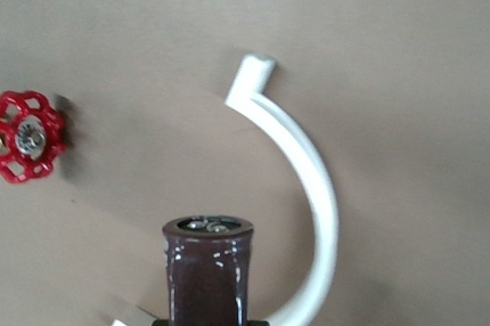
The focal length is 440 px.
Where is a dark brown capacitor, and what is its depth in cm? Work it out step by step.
Position in the image: (206, 246)
Edges: (170, 316), (246, 316)
Size in pixels = 246 - 170 = 76 px
Physical size ≈ 2.5 cm
Depth = focal length × physical size / size in pixels = 440 × 2.5 / 76 = 14.5 cm
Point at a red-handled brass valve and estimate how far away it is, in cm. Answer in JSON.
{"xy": [17, 132], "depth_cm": 23.0}
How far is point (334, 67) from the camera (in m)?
0.215
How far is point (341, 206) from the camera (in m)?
0.233
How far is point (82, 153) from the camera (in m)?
0.265
